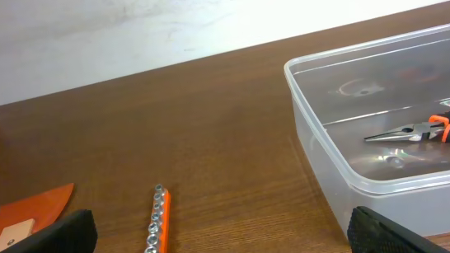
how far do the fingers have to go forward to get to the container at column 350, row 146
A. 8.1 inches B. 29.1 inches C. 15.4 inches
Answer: A.
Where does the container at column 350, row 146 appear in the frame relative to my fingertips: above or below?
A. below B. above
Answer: B.
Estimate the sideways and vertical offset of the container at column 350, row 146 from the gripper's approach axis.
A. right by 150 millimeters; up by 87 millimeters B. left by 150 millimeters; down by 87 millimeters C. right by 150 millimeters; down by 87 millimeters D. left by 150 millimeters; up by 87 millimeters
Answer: C.
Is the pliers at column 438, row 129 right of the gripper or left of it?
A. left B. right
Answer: B.
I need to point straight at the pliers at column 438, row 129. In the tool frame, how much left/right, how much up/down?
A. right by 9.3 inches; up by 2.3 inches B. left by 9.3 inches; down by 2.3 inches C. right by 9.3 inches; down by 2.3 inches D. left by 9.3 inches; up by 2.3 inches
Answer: C.
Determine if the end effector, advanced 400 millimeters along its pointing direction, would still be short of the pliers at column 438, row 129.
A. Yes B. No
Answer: B.
